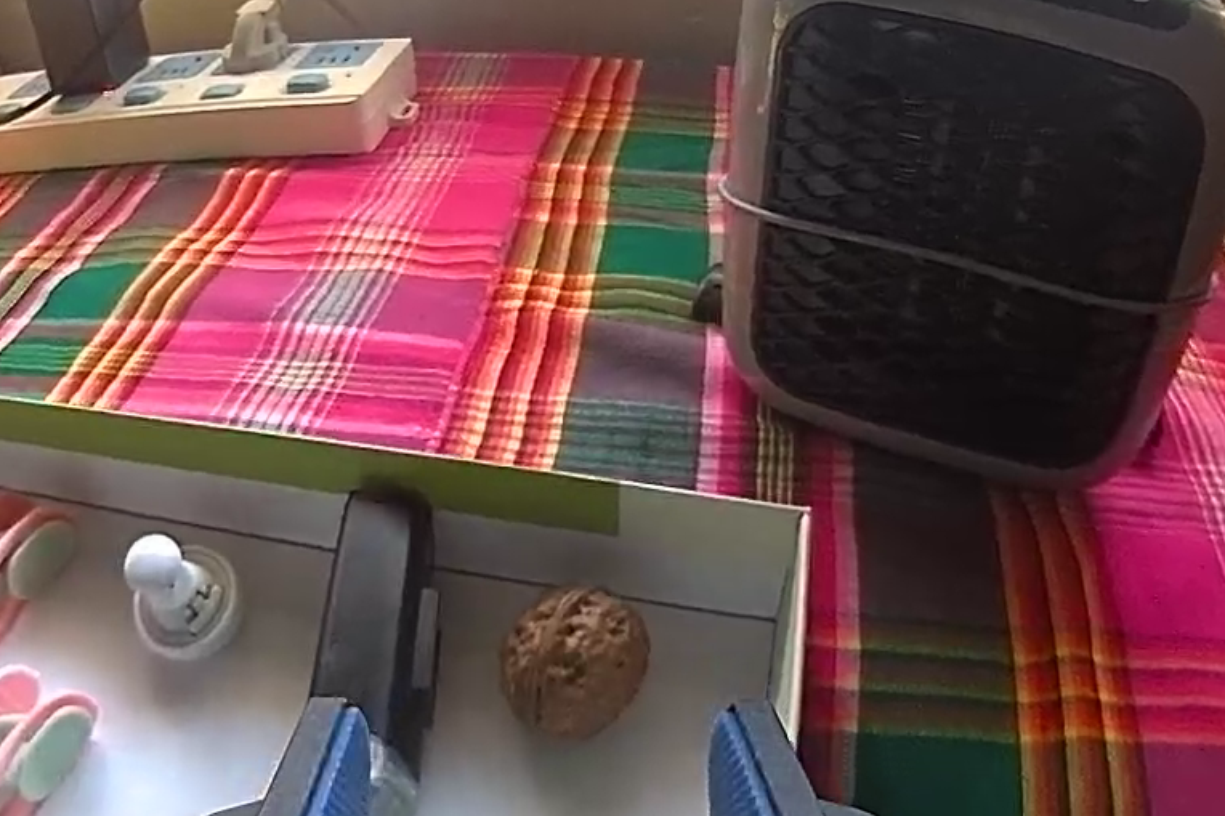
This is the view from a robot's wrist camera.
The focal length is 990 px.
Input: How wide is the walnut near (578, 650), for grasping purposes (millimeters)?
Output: about 26 millimeters
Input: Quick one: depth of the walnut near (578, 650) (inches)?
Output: about 7.0 inches
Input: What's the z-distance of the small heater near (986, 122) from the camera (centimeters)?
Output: about 17.5 centimeters
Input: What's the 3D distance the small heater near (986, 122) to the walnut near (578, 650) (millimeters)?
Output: about 132 millimeters
